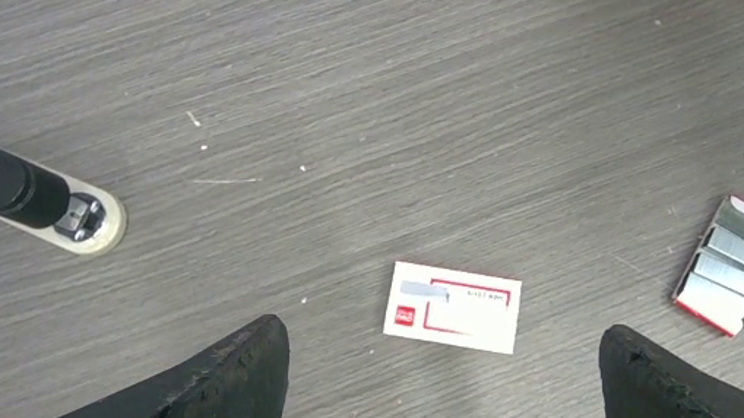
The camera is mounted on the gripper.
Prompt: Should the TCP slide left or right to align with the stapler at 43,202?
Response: left

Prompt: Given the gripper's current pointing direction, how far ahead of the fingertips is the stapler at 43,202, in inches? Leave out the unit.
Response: 4.6

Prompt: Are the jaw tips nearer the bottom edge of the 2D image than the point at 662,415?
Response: no

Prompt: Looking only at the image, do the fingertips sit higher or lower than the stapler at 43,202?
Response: lower

